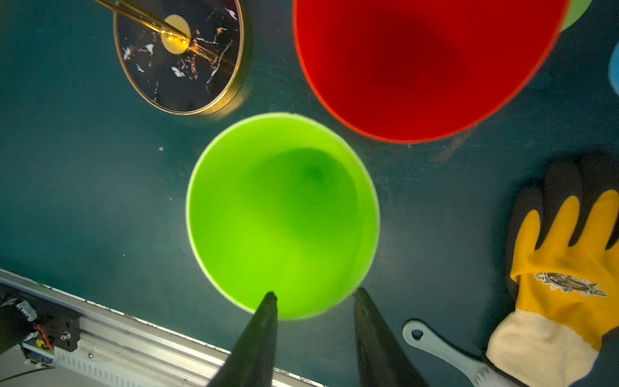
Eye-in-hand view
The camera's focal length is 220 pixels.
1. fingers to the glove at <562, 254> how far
approximately 9.8 inches
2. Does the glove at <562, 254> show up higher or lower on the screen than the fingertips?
higher
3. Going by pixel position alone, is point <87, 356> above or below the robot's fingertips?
below
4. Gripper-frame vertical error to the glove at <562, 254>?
down by 2.3 inches
